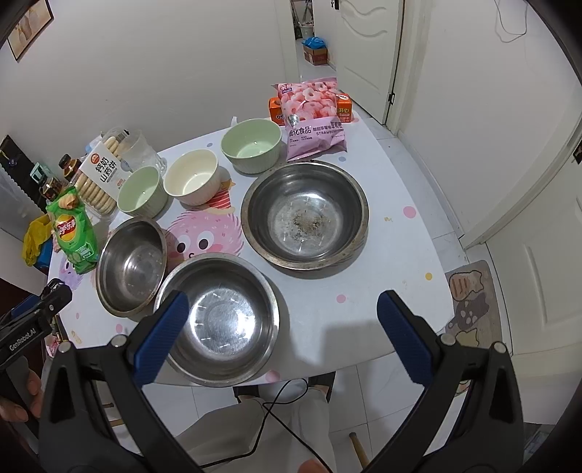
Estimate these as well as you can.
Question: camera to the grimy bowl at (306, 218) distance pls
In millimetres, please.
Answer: 363 mm.

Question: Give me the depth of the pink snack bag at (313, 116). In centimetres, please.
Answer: 37.5 cm.

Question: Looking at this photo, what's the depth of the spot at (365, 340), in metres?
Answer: 0.267 m.

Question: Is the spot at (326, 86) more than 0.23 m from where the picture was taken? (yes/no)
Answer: Yes.

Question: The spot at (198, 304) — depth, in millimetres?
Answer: 321 mm.

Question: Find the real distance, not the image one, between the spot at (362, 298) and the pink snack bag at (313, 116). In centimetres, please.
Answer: 32.2 cm.

